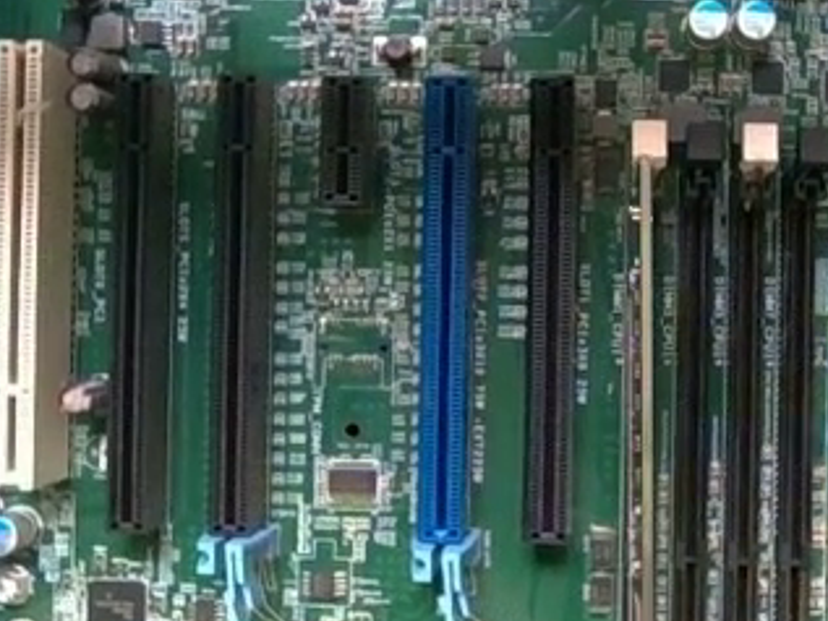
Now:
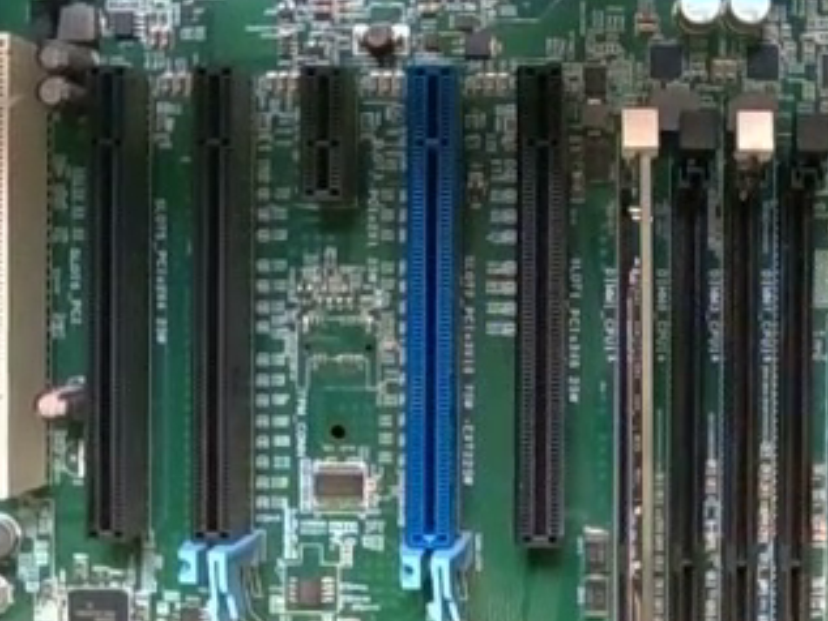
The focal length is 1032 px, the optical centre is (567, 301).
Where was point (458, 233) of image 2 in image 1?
[472, 238]
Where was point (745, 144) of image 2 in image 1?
[751, 156]
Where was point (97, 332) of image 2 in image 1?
[121, 330]
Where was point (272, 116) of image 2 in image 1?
[294, 123]
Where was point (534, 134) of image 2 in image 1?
[546, 144]
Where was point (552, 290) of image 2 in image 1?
[562, 295]
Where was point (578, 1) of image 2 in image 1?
[590, 16]
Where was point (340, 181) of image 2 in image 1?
[359, 186]
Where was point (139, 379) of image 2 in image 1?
[161, 376]
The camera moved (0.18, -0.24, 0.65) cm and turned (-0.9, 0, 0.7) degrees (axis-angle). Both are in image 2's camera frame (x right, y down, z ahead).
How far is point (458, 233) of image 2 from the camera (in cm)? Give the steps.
In image 1: (472, 238)
Lens distortion: small
Without the rotation = (472, 238) rotated by (0.9, 0, -0.7) degrees = (471, 223)
Shift in x = 471 - 458 = 13 px
Pixels from centre = 471 - 567 = -96 px
Depth = (focal length · move right - pixels from centre · move ahead) / shift = (1032 · 0.18 - (-96) · 0.65) / 13 = (185.76 - (-62.4)) / 13 = 248.16 / 13 = 19.1 cm
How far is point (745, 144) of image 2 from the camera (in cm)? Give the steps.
In image 1: (751, 156)
Lens distortion: small
Without the rotation = (751, 156) rotated by (0.9, 0, -0.7) degrees = (750, 137)
Shift in y = 137 - 144 = -7 px, too small to triangulate
Depth by eye ≈ 18.0 cm
